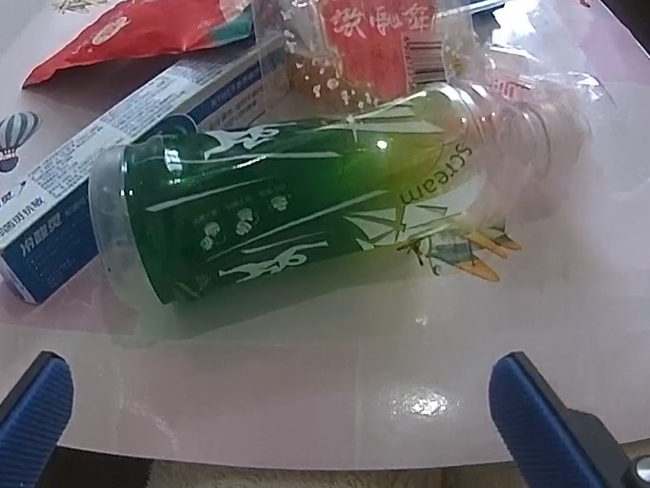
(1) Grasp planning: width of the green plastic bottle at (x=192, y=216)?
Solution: approx. 5.5 centimeters
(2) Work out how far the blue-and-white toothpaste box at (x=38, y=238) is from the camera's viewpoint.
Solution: approx. 20.9 centimeters
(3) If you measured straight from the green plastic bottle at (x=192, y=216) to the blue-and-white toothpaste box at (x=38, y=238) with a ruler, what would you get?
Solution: approx. 7.9 centimeters
